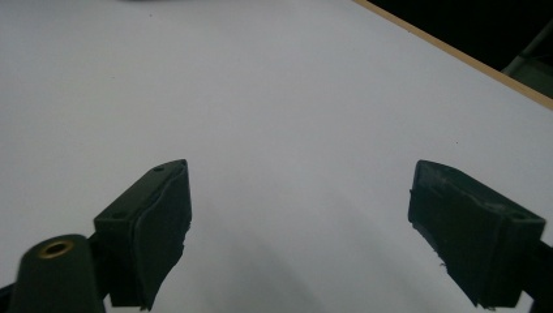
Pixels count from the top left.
What's the distance to the spot at x=484, y=241 from the camera position? No need to be exact. Don't use digits. Answer: seven centimetres
Distance between the spot at x=517, y=71 and the spot at x=359, y=155 please
No need to be exact. Don't use digits. Answer: one hundred fifty-eight centimetres
What distance is the spot at x=368, y=211 from the camera at? No need to be exact. Don't use digits. Answer: sixteen centimetres
What is the Euclidean distance between the spot at x=368, y=211 and the spot at x=484, y=241? No need to be exact. Don't use digits. Answer: ten centimetres
Find the distance between the spot at x=467, y=282 and the camera. No need to be exact. Don't use digits. Answer: seven centimetres
i need the depth for the spot at x=517, y=71
No need to be exact. Don't use digits. Answer: one hundred thirty centimetres
How far does the spot at x=359, y=155 lie from the point of view of this shot? No need to be exact. Don't use digits. Answer: nineteen centimetres
